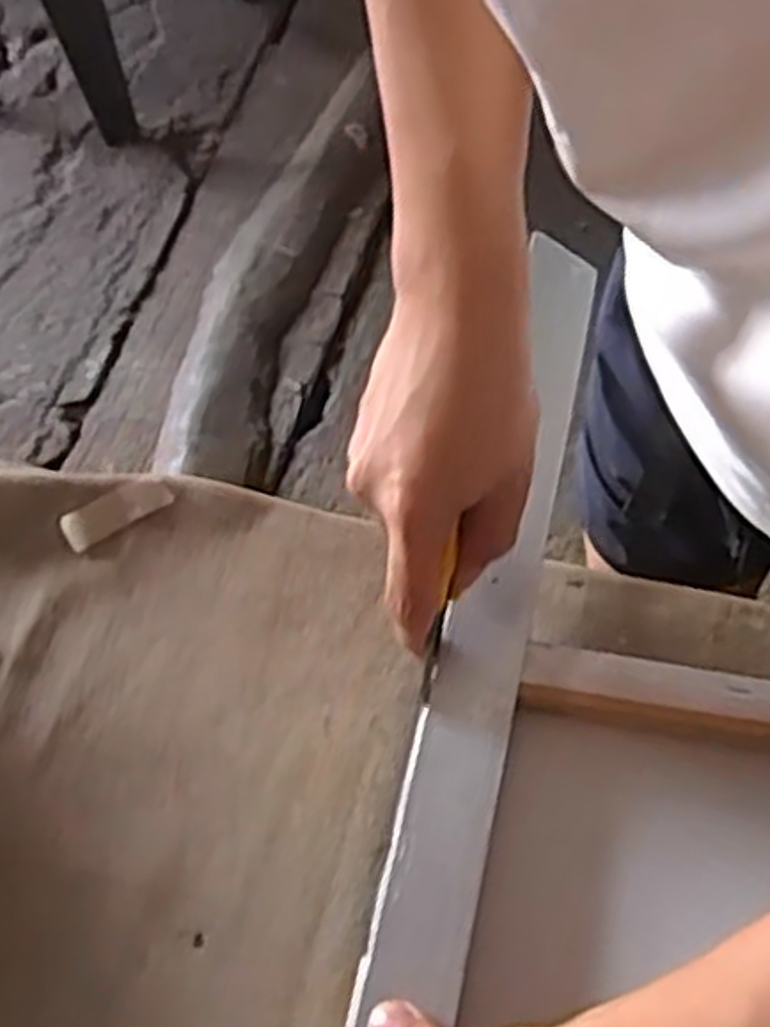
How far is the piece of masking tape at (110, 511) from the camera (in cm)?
55.9
